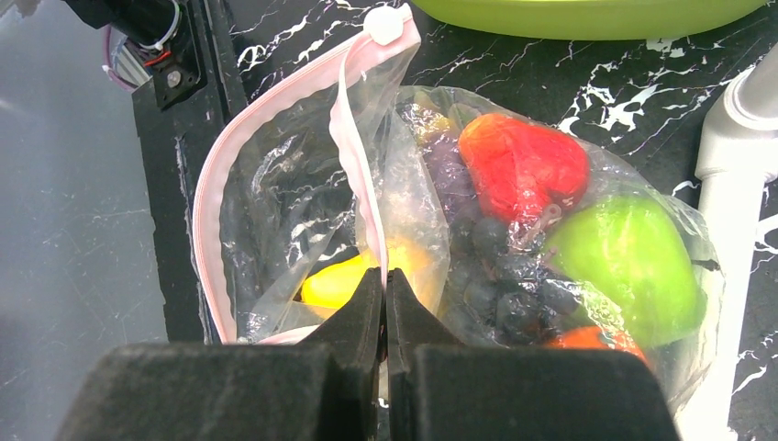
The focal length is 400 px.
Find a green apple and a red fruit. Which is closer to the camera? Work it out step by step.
Green apple: at (616, 243), depth ≈ 17.0 cm
Red fruit: at (525, 161), depth ≈ 19.9 cm
Depths: 17.0 < 19.9
Closer to the camera: green apple
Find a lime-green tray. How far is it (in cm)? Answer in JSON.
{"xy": [541, 18], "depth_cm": 23.7}
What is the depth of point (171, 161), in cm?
42.9
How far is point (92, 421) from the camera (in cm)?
3.0
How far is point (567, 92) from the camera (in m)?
0.27
